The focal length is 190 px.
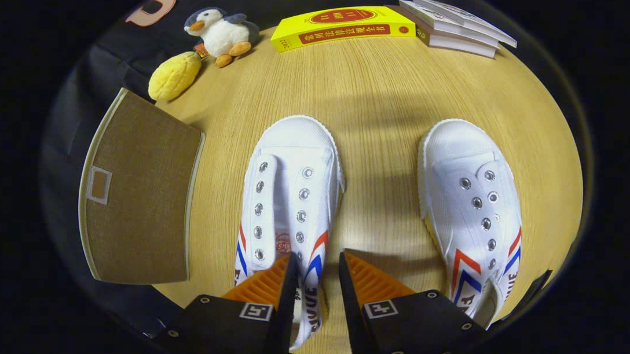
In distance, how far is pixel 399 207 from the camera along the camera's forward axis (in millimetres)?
154

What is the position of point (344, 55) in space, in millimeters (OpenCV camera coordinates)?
(45, -214, 233)

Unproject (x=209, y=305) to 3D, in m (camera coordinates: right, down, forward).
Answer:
(-0.050, 0.070, 0.059)

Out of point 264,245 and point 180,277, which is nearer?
point 264,245

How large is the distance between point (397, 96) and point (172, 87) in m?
0.494

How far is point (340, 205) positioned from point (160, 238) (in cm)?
23.3

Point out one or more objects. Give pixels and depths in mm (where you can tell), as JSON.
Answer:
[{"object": "storage box", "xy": [137, 195]}, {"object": "wooden table", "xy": [377, 91], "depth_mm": 195}]

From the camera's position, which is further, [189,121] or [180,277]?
[189,121]

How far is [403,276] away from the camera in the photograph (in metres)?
0.131

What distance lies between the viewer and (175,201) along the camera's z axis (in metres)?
0.207

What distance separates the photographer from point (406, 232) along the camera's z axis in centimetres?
14.5

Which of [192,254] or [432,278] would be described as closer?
[432,278]

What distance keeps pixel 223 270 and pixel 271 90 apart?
0.291 meters

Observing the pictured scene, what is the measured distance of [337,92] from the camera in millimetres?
213

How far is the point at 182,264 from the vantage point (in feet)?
0.647

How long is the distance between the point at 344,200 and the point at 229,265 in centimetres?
16.1

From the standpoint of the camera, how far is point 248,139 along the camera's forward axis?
0.234 metres

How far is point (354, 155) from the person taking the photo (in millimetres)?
182
